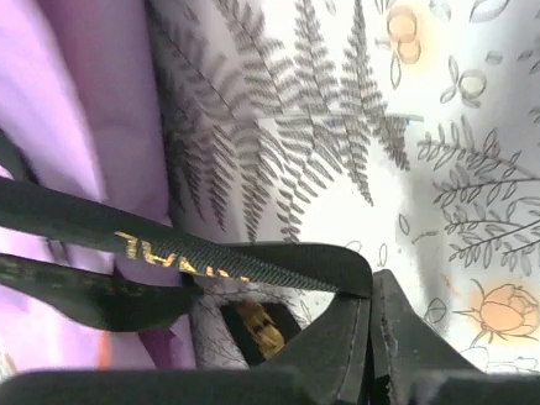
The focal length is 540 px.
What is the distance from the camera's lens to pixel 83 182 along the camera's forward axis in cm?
18.7

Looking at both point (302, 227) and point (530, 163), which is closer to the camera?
point (530, 163)

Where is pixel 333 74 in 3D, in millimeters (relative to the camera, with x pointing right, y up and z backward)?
(19, 37, -156)

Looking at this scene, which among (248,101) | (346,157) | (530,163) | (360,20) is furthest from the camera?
(248,101)

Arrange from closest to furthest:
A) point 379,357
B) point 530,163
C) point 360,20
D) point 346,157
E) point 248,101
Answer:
point 379,357 → point 530,163 → point 360,20 → point 346,157 → point 248,101

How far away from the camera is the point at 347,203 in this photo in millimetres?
171

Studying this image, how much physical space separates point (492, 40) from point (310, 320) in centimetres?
12.9

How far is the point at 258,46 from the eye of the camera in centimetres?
17.4

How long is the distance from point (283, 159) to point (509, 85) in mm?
85

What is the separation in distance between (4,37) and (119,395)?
159 millimetres

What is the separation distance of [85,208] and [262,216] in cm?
6.8

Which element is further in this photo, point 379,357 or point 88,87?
point 88,87

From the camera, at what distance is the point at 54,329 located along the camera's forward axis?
246 millimetres

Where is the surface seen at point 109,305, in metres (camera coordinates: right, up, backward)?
(-0.048, -0.032, -0.177)

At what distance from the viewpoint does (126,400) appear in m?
0.035

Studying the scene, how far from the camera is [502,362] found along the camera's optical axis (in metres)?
0.148

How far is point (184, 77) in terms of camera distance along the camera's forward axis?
20.8 centimetres

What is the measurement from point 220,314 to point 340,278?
126 millimetres

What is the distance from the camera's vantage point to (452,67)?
0.419ft

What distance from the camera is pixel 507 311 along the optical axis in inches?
5.55

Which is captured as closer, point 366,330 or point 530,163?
point 366,330

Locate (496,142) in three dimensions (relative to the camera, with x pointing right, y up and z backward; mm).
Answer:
(56, 15, -126)

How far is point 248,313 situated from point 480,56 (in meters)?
0.145
